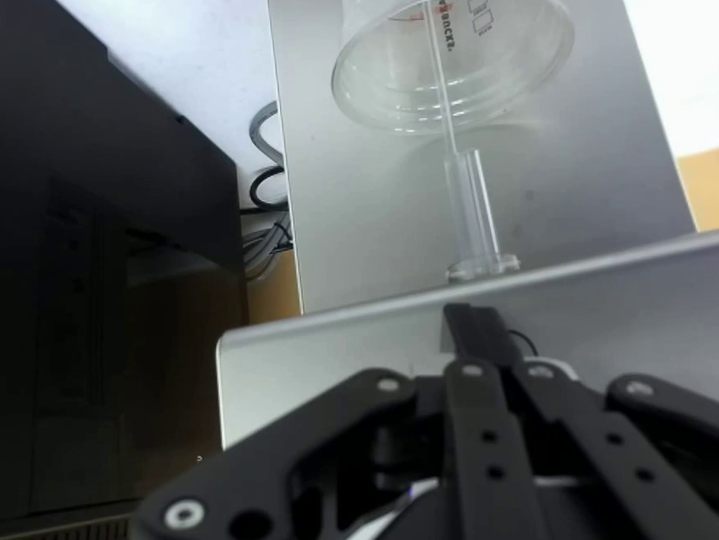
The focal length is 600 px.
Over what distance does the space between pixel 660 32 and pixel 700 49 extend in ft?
0.195

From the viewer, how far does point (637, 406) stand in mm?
115

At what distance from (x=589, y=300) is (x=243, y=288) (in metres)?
0.435

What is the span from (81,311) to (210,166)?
24.0cm

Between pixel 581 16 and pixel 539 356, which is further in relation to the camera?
pixel 581 16

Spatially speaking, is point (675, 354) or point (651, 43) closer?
point (675, 354)

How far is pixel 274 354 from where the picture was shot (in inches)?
7.63

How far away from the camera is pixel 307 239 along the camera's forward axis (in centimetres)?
30.3

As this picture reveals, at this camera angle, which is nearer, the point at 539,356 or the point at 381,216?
the point at 539,356

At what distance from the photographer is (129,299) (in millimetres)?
393

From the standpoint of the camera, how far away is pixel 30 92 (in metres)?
0.342

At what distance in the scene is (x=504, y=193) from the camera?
0.918 ft

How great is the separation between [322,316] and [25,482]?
0.188 metres

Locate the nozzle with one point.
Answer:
(476, 206)

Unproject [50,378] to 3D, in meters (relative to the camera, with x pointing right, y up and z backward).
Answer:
(-0.158, -0.056, -0.311)

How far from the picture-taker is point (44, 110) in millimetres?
351

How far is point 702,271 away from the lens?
0.546 ft

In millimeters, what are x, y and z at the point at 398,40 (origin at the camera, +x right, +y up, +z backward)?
(18, 107, -284)
